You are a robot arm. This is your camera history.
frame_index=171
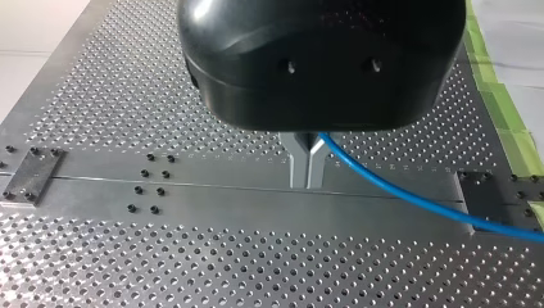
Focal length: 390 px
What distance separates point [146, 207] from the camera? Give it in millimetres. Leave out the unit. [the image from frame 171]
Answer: 524
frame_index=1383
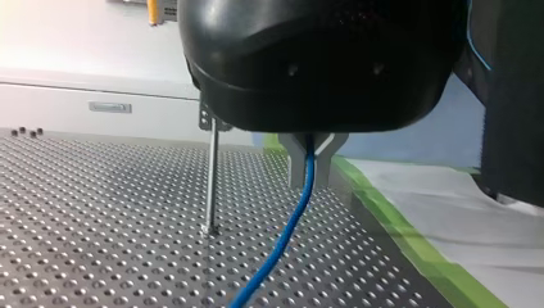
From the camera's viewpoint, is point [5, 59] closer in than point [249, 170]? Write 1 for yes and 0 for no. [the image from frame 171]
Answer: 0
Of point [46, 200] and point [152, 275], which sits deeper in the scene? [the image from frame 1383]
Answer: point [46, 200]
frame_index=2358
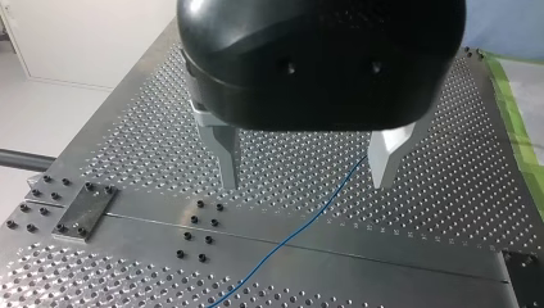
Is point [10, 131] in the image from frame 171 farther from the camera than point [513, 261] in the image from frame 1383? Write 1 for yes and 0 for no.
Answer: 1
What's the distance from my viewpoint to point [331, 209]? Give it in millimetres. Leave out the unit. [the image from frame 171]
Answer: 526
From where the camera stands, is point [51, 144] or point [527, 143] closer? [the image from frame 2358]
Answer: point [527, 143]
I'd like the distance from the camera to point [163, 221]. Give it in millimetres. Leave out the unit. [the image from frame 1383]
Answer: 407
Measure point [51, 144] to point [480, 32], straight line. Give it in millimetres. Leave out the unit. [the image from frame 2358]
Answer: 1703
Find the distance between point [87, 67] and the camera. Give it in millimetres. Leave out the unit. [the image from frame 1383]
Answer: 1349
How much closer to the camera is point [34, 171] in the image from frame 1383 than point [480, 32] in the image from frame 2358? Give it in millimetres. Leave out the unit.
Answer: 657
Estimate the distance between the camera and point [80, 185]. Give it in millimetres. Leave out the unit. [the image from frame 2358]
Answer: 603
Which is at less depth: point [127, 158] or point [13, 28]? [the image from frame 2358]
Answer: point [127, 158]
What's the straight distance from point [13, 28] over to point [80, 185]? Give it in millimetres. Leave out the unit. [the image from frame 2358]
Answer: 1721
